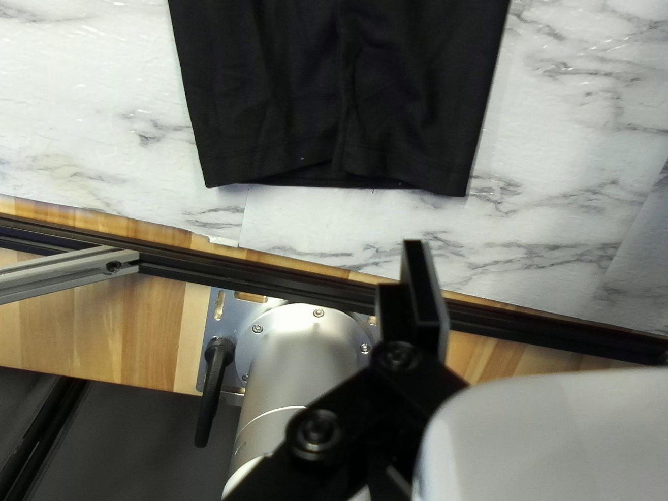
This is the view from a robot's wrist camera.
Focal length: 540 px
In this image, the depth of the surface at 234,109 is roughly 37.8 cm.
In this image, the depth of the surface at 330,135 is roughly 38.8 cm.
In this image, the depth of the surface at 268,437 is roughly 34.6 cm.
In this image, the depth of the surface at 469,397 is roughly 7.7 cm.
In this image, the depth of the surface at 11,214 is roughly 42.8 cm.
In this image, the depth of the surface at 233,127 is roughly 38.3 cm.
